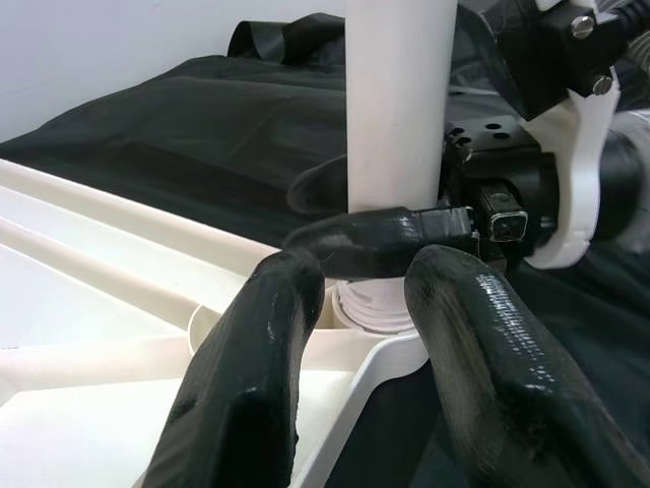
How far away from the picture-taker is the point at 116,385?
200mm

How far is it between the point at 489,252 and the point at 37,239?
28.5 centimetres

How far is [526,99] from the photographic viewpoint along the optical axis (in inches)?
5.40

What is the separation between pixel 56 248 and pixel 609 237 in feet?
1.019

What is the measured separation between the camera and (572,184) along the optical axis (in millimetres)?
148

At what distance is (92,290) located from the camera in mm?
251

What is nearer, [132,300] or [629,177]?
[629,177]

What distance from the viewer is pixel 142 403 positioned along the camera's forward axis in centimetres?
19.2

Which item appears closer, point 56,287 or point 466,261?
point 466,261

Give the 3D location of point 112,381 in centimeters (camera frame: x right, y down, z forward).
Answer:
(-10.5, 6.8, 20.1)

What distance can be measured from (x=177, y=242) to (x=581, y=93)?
22.4 centimetres

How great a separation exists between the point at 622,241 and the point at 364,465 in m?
0.143

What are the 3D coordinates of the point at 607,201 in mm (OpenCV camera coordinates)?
(105, -15, 155)

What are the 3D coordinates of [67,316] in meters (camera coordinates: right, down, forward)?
(-0.149, 0.042, 0.236)

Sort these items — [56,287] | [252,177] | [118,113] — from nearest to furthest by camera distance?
1. [56,287]
2. [252,177]
3. [118,113]

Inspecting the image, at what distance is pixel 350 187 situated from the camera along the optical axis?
0.174 m

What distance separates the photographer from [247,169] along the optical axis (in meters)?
0.353

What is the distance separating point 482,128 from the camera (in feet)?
0.571

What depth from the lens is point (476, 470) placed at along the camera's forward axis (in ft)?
0.211

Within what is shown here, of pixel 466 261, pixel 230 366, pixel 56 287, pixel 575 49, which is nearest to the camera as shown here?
pixel 230 366

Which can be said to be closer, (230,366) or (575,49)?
(230,366)

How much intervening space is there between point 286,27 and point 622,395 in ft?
2.059

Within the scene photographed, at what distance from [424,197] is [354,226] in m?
0.036
